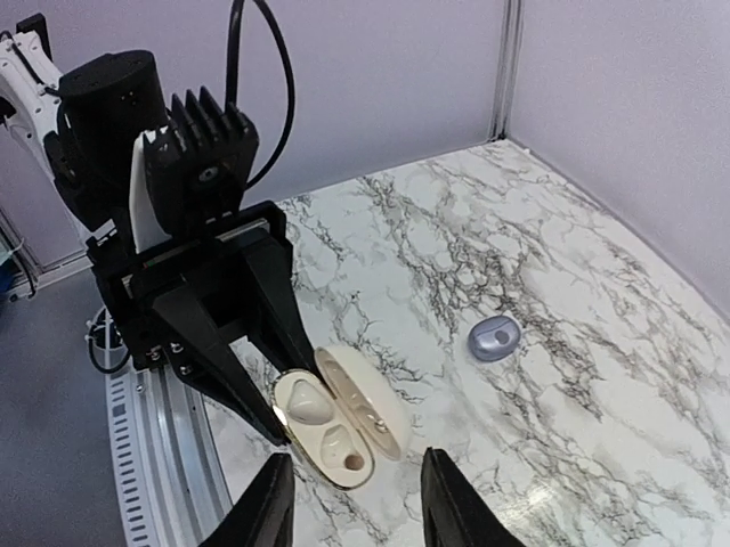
<question>How far past the fingertips, in the pointing direction, is the cream charging case at 335,421? Use metres. No need to be exact.</question>
<answer>~0.04 m.</answer>
